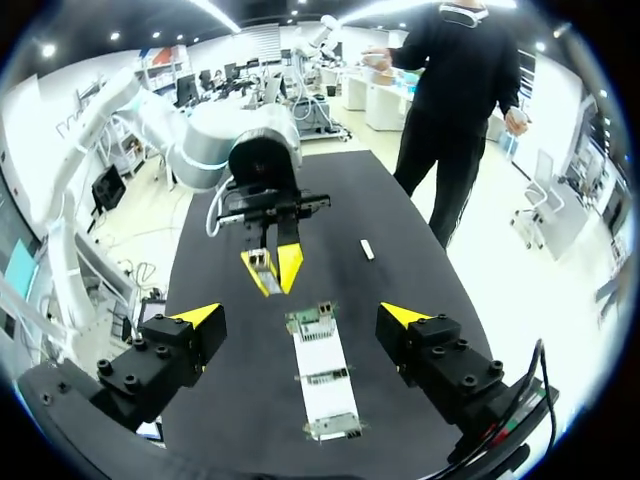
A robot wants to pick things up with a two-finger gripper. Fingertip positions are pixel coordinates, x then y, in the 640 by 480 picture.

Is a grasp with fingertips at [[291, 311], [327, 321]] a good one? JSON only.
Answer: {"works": false, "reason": "finger_hits_object"}

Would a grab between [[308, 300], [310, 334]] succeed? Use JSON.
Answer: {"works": true}

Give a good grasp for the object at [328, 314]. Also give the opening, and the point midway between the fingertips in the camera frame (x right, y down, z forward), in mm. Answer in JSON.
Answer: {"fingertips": [[279, 318], [339, 310]], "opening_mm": 76, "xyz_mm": [2, 101, 249]}

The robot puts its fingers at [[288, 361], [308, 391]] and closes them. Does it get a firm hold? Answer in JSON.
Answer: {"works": false, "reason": "misses"}

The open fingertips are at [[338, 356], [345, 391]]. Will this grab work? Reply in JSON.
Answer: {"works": true}

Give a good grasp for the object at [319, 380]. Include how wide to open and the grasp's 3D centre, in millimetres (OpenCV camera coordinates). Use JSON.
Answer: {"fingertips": [[323, 363], [328, 389]], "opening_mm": 34, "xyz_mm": [21, 167, 205]}

